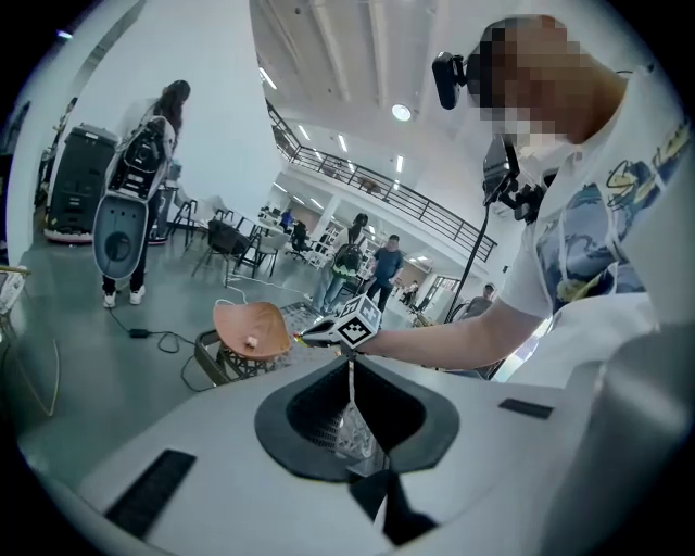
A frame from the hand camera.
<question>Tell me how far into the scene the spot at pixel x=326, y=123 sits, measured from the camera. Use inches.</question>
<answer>180.2</answer>
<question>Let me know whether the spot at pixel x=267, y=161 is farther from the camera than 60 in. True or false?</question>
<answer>True.</answer>
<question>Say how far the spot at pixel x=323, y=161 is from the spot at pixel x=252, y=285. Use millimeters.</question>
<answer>5457</answer>
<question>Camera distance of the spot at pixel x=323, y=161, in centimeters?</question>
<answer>532.3</answer>
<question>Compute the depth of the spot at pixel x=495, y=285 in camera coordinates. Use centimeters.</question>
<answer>363.7</answer>
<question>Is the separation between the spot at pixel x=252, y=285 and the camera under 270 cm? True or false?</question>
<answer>True.</answer>
